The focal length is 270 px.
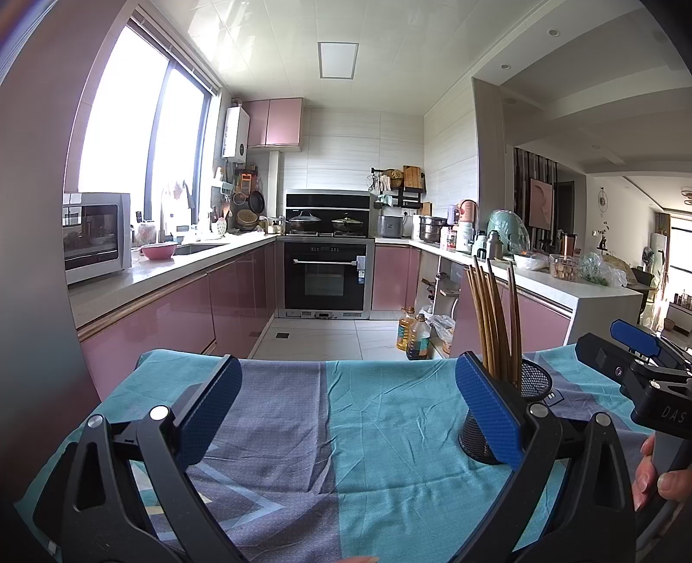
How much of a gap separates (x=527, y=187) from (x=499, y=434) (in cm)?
400.4

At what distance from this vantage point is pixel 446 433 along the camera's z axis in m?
0.267

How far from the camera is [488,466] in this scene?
0.205 m

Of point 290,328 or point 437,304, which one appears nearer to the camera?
point 437,304

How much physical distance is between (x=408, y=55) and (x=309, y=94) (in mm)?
1195

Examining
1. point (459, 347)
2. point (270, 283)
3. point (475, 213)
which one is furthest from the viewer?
point (270, 283)

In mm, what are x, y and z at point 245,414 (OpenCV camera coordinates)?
(-127, 166, 283)

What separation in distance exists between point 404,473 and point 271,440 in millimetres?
147

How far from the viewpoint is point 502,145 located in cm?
161.8

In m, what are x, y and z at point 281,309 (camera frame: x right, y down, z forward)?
(-0.638, 0.277, 2.507)

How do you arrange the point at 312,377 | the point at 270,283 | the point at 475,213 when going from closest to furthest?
the point at 312,377, the point at 475,213, the point at 270,283

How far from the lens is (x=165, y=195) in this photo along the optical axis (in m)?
1.189

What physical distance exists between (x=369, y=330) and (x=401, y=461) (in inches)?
83.92

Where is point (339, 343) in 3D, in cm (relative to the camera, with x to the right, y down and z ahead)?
(-6.6, 49.9, 207.6)

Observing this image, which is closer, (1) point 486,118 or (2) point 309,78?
(1) point 486,118

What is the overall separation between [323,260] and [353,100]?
1772mm

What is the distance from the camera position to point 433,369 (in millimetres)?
399

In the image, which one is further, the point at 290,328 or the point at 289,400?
the point at 290,328

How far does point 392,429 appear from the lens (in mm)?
279

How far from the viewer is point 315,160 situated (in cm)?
273.1

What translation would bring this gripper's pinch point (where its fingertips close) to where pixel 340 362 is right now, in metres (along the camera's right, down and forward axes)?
(-0.011, 0.094, 0.274)

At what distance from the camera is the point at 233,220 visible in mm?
2501

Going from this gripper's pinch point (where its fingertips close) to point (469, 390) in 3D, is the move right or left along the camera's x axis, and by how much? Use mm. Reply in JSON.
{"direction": "right", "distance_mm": 51}

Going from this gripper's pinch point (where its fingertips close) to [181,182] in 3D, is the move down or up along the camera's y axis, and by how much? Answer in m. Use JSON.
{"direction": "up", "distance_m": 0.582}

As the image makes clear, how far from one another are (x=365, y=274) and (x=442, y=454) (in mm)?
2241

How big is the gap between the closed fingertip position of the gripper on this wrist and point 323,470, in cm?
17.7
